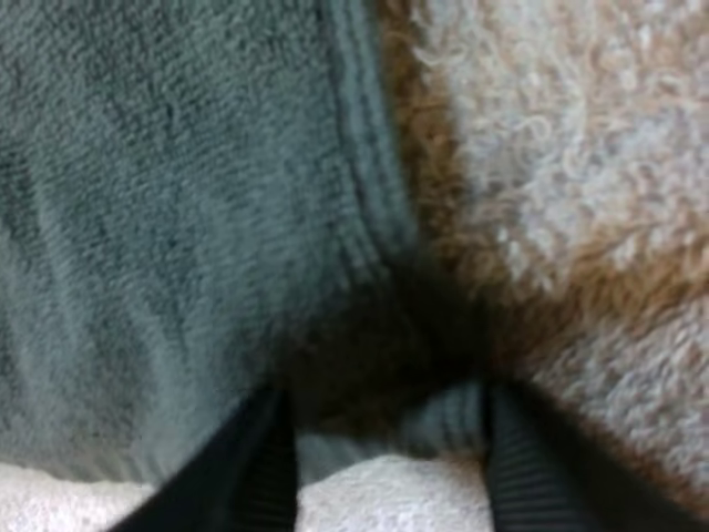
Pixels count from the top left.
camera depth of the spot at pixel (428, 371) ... 11.8 cm.
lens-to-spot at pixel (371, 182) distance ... 10.8 cm.
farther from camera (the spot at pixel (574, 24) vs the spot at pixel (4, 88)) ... The spot at pixel (4, 88).
